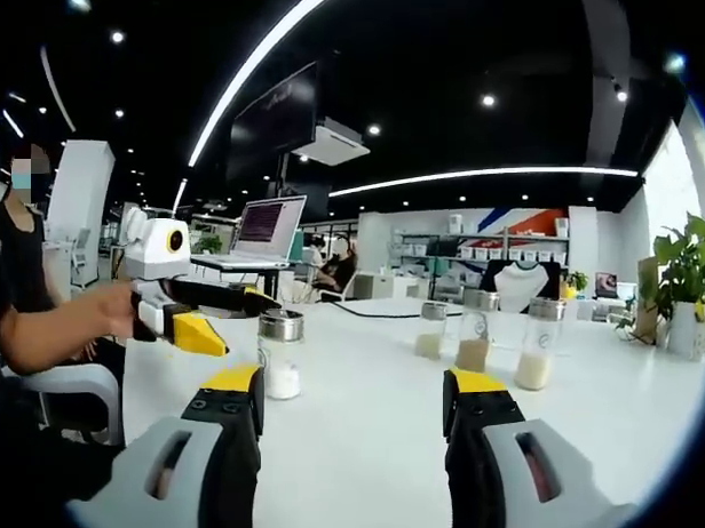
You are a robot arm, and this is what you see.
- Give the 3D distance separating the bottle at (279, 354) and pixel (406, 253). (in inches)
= 219.6
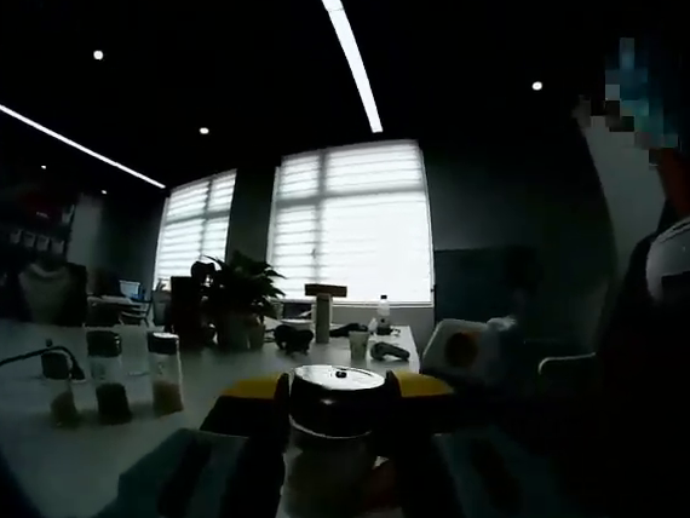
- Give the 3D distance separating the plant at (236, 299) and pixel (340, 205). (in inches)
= 75.5
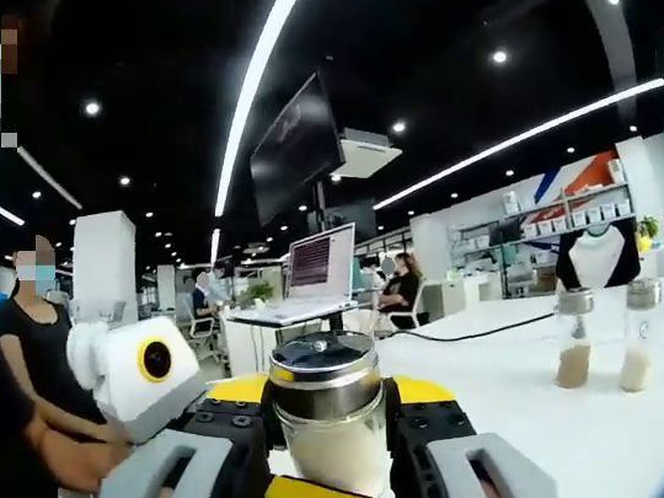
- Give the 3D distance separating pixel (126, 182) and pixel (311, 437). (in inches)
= 189.2
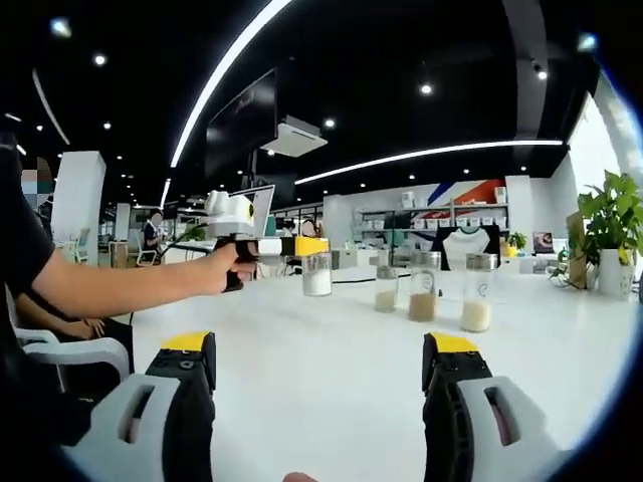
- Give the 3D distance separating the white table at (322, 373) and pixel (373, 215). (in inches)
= 225.0
